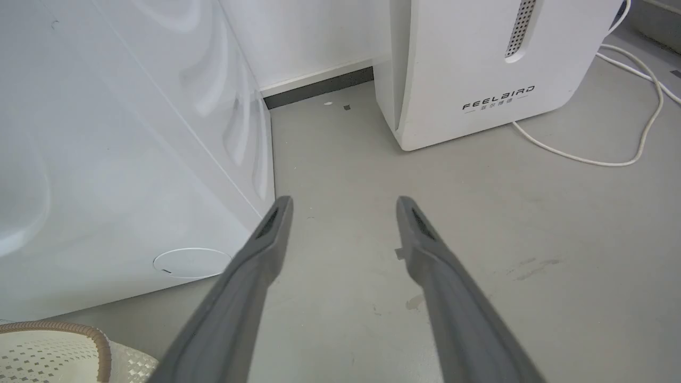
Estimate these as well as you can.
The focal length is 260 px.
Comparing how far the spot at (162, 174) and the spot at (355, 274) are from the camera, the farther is the spot at (355, 274).
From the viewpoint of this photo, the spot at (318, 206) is 55.5 centimetres away.
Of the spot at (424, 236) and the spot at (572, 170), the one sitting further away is the spot at (572, 170).
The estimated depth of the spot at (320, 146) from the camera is 67.3 centimetres.
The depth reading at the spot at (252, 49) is 67.7 centimetres.
